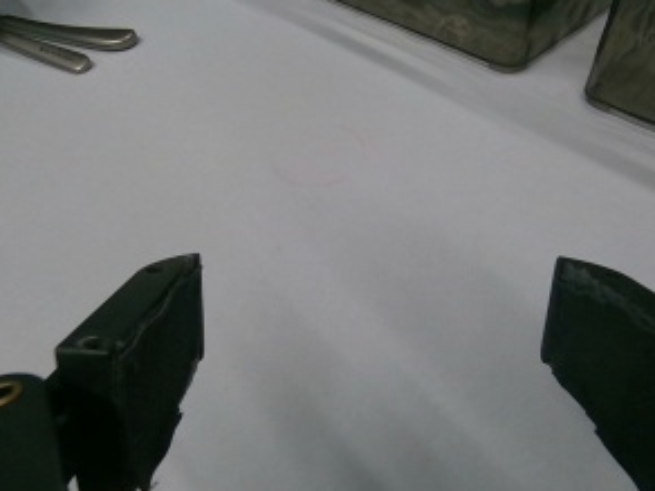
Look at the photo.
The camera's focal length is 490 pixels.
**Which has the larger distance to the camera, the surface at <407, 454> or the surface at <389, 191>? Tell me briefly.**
The surface at <389, 191>, by depth.

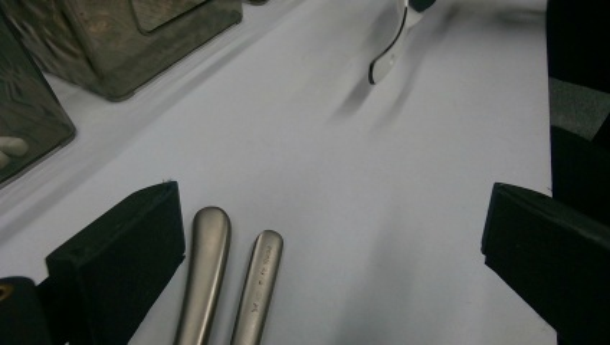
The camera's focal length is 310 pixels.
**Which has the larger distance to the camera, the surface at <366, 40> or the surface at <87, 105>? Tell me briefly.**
The surface at <366, 40>, by depth.

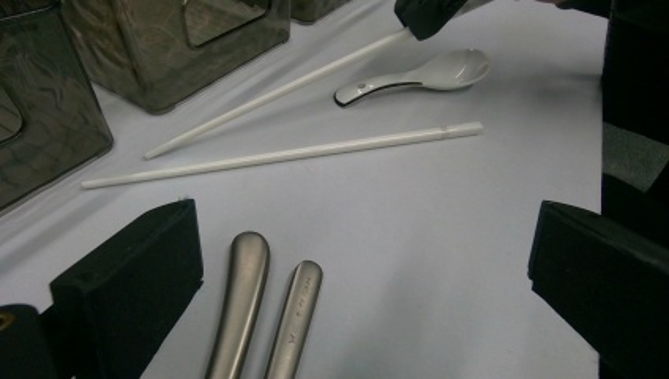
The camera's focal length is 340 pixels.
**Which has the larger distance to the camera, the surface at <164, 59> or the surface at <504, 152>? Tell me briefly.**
The surface at <504, 152>, by depth.

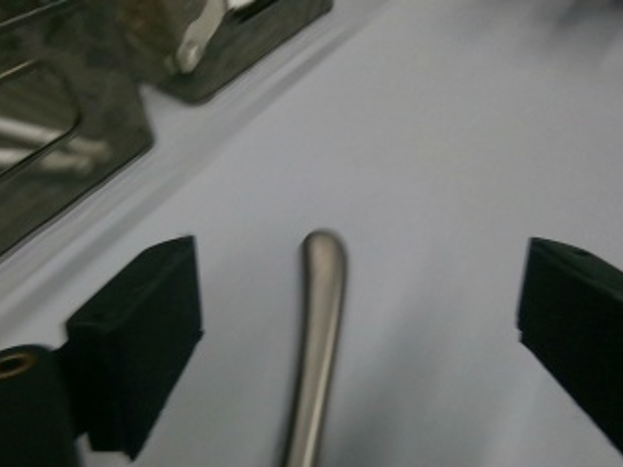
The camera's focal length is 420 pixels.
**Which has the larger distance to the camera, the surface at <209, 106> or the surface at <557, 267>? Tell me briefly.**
The surface at <209, 106>, by depth.

